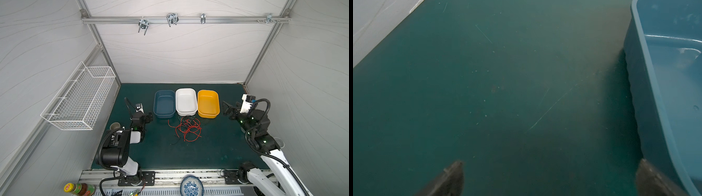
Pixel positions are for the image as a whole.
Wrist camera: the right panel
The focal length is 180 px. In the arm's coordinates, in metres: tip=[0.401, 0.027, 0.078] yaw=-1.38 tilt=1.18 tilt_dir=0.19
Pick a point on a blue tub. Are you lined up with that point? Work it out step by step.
Blue tub: at (654, 111)
Spot straight below the gripper: (546, 195)
Offset right in the picture: about 0.079 m
Offset up in the picture: about 0.040 m
Picture right, in the arm's axes = (cos(yaw), sin(yaw)) = (cos(-1.38), sin(-1.38)) = (0.190, -0.982)
Picture up, in the arm's axes = (-sin(yaw), cos(yaw)) = (0.982, 0.190)
Move = offset right * picture right + offset up * picture up = 0.079 * (0.190, -0.982) + 0.040 * (0.982, 0.190) = (0.054, -0.070) m
Goal = tip + move = (0.401, 0.027) + (0.054, -0.070) = (0.455, -0.043) m
Length of the move = sqrt(0.054^2 + (-0.070)^2) = 0.088 m
Lined up (within 0.02 m)? 0.088 >= 0.02, so no
